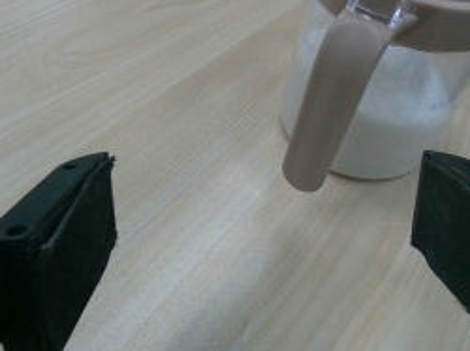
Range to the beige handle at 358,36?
It's roughly 0.12 m from the lens.

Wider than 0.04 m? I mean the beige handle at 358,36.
No.

